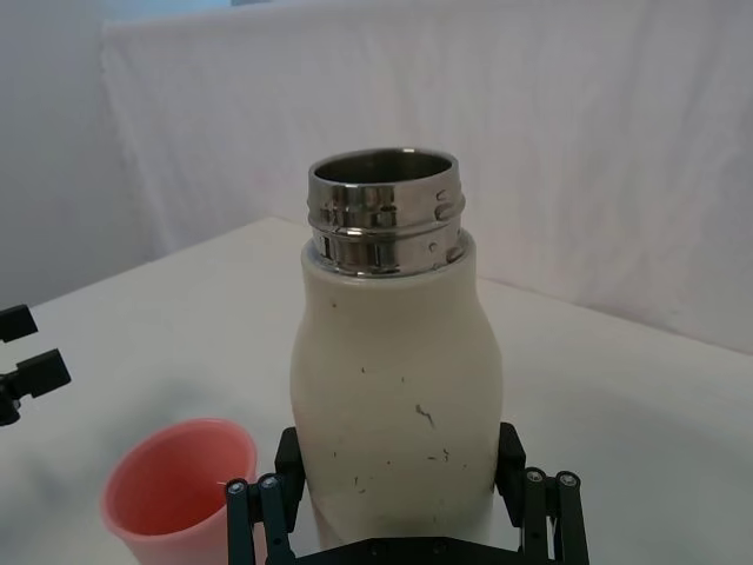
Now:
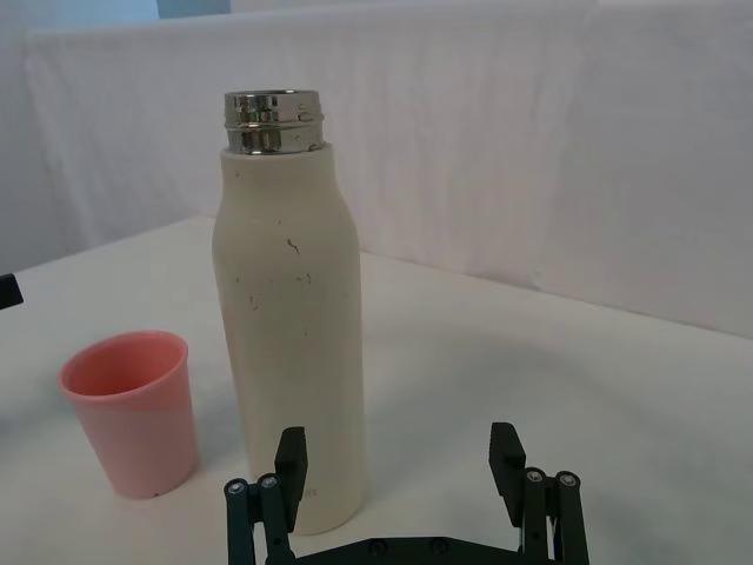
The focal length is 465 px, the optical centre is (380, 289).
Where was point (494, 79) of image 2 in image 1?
[638, 69]
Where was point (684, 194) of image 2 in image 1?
out of view
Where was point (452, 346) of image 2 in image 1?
[570, 412]
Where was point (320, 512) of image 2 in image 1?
out of view
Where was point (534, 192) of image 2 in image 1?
[681, 214]
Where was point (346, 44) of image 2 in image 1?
[442, 28]
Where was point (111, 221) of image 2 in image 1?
[182, 219]
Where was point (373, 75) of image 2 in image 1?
[474, 66]
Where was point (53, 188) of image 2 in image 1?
[128, 185]
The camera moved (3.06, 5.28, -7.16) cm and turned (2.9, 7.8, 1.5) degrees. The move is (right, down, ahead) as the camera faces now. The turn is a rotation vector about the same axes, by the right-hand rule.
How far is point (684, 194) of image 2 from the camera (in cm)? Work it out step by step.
Same point in image 1: out of view, so can't triangulate
Depth by eye ≈ 40.3 cm
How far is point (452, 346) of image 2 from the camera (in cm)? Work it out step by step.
Same point in image 1: (570, 412)
Lens distortion: small
Corrected for the turn = (570, 412) rotated by (-2.9, -7.8, -1.5) degrees = (505, 427)
Disparity in y = 427 - 346 = 81 px
Pixels from centre = 427 - 289 = 138 px
Depth = (focal length * move down - pixels from centre * move ahead) / disparity = (465 * 5.28 - 138 * (-7.16)) / 81 = (2455.2 - (-988.08)) / 81 = 3443.28 / 81 = 42.5 cm
